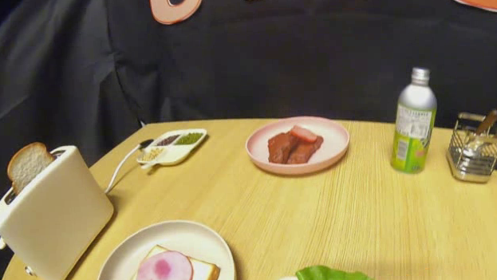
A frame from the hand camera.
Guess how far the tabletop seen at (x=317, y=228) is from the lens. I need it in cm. approximately 31.0 cm
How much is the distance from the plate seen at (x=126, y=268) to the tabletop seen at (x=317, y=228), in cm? approximately 27.4 cm
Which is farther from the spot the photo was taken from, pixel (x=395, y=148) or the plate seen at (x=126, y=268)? pixel (x=395, y=148)
